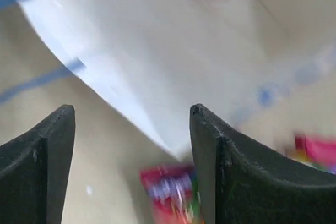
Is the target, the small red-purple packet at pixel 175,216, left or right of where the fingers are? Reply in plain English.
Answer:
The small red-purple packet at pixel 175,216 is positioned to the gripper's right.
